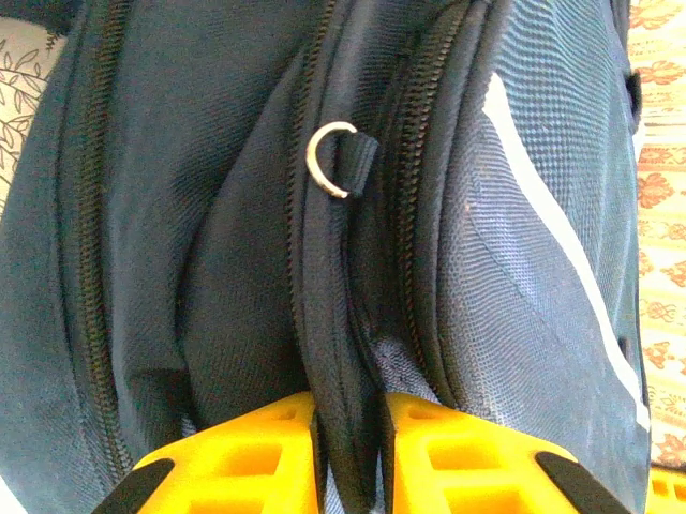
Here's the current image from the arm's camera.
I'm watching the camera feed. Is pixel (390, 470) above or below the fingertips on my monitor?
below
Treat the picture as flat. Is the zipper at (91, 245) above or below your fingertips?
above
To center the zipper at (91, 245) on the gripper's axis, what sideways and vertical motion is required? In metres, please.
0.057 to the left, 0.035 up
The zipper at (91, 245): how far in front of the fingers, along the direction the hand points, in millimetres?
12
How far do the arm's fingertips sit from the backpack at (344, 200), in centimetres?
4.9
